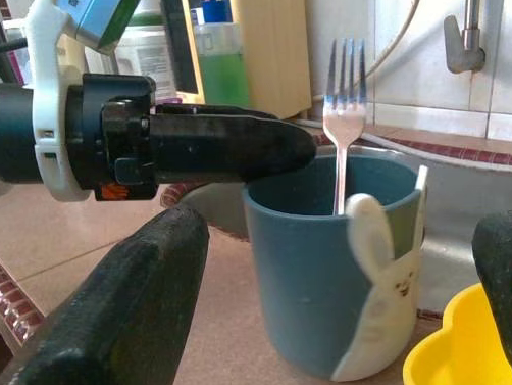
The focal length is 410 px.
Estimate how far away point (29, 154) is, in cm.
17.2
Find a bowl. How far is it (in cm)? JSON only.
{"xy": [457, 368], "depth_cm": 13.3}
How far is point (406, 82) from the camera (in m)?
0.65
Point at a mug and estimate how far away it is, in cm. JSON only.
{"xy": [339, 276], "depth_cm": 16.3}
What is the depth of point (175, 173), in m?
0.18
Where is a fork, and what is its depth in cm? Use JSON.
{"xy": [344, 114], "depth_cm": 22.4}
